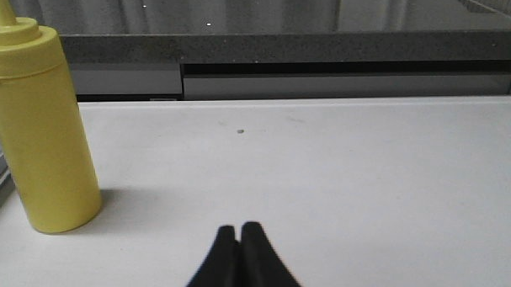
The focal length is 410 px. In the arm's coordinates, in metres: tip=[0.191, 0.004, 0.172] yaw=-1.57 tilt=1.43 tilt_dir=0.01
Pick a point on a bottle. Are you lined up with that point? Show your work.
Bottle: at (19, 66)
Where the gripper would land if it went straight down: below the image
Error right in the image ≈ -0.151 m
Error up in the image ≈ 0.180 m
Image right, in the arm's axes = (cos(yaw), sin(yaw)) = (cos(-1.57), sin(-1.57)) = (0.001, -1.000)
Image up, in the arm's axes = (-sin(yaw), cos(yaw)) = (1.000, 0.001)
Move = error right × image right + error up × image up = -0.151 × (0.001, -1.000) + 0.180 × (1.000, 0.001) = (0.180, 0.151) m
Target = tip + move = (0.191, 0.004) + (0.180, 0.151) = (0.371, 0.155) m
Distance to move = √(0.180² + 0.151²) = 0.235 m
Lined up (within 0.02 m)? 0.235 ≥ 0.02, so no
